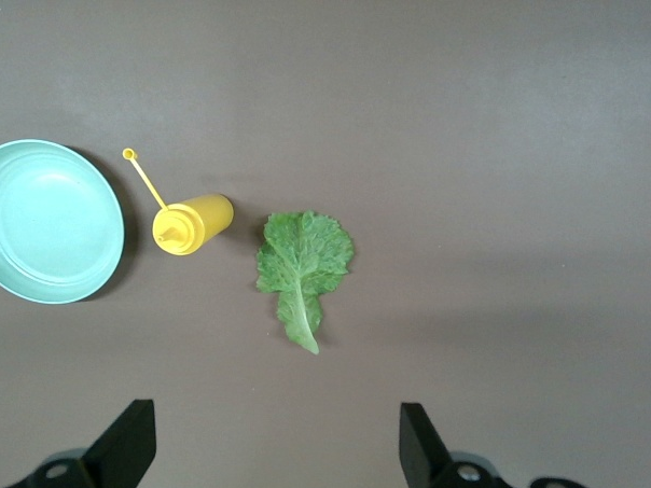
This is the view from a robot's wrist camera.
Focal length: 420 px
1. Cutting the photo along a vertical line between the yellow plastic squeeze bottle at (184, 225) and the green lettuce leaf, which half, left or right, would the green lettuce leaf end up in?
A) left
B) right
B) right
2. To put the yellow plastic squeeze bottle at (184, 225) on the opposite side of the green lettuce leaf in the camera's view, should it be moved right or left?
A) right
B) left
A) right
